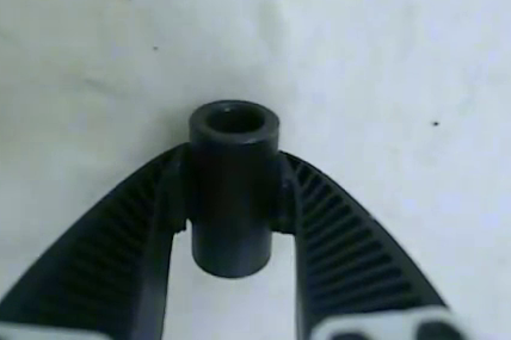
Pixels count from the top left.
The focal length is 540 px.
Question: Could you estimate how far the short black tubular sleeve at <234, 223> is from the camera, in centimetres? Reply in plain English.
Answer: The short black tubular sleeve at <234, 223> has a depth from the camera of 11.9 cm.

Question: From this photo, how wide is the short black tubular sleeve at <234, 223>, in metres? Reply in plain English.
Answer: The short black tubular sleeve at <234, 223> has a width of 0.022 m.

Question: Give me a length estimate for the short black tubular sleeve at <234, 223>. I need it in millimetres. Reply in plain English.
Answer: Along its longest axis, the short black tubular sleeve at <234, 223> measures 41 mm.

